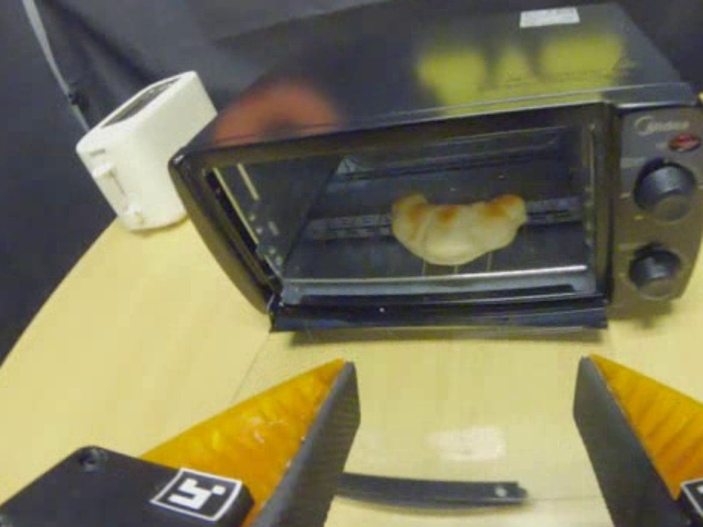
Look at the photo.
(1) Does the white toaster at (144,150) fall at a range of less than 8.8 inches from the camera? Write 1 for yes and 0 for no.
Solution: 0
(2) Quick check: how far is pixel (622,323) from the white toaster at (144,150)? Reply in plain English.
Solution: The distance of pixel (622,323) from the white toaster at (144,150) is about 21.7 inches.
(3) what is distance of pixel (622,323) to the camera
Reply in plain English.
Solution: The distance from the camera to pixel (622,323) comes out to 12.1 inches.
(4) what is distance of pixel (667,261) to the camera
Reply in plain English.
Solution: Pixel (667,261) is at a depth of 10.2 inches.
(5) Depth estimate for pixel (228,77), please. Reply in plain English.
Solution: The z-distance from the camera to pixel (228,77) is 30.6 inches.
